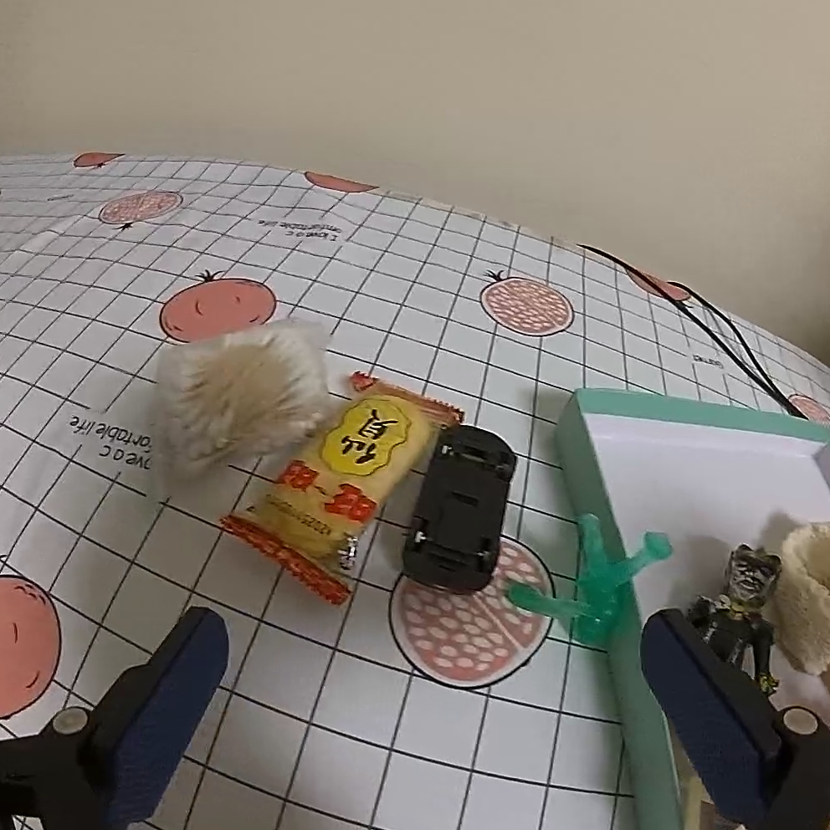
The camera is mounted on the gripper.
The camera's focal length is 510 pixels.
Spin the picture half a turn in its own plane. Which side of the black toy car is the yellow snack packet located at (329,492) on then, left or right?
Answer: right
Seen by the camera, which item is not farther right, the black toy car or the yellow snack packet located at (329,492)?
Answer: the yellow snack packet
